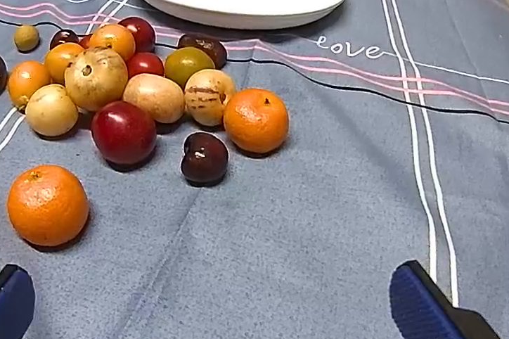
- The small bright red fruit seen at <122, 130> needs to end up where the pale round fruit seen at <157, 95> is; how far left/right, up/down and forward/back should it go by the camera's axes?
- 1.8 cm right, 2.5 cm up and 2.8 cm forward
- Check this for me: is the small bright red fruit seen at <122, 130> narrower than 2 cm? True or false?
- False
